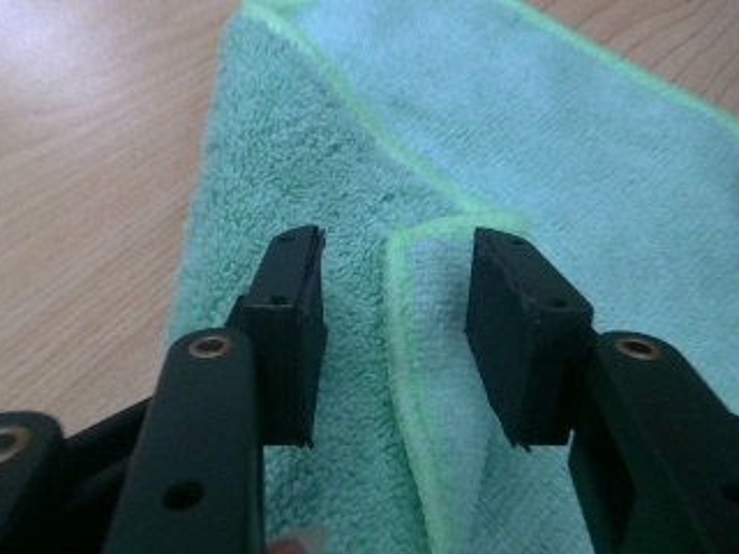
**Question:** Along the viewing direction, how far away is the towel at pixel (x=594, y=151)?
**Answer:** That's 15.1 cm.

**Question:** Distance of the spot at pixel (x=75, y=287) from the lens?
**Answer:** The camera is 13.1 cm from the spot at pixel (x=75, y=287).

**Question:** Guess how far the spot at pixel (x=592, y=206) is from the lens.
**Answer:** That's 14.3 cm.

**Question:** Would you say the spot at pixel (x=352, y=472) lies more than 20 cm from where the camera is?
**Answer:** no

